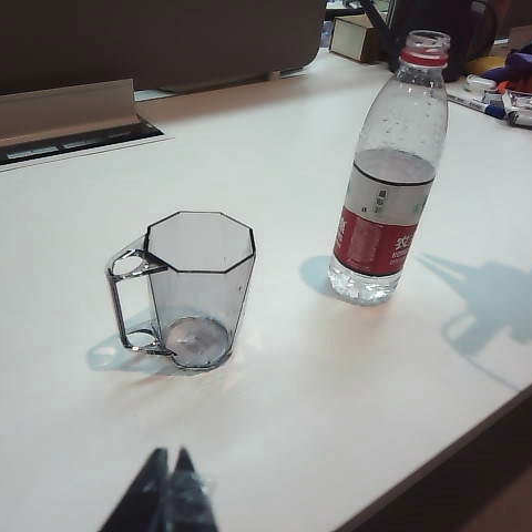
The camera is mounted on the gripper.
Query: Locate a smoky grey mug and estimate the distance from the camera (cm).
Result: column 197, row 278, 33 cm
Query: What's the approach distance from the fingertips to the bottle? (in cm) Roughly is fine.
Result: 31
